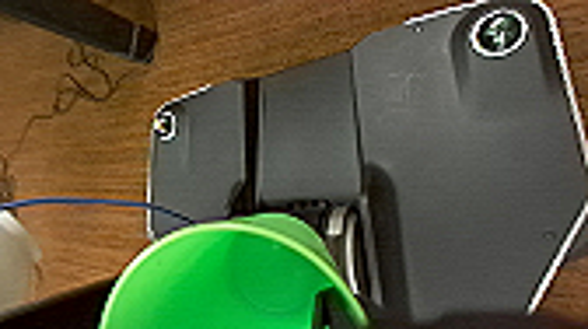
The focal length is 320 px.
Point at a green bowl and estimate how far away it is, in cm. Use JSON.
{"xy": [232, 281], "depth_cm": 17.4}
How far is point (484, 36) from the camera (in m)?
0.370
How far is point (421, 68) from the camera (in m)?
0.406
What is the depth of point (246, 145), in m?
0.528
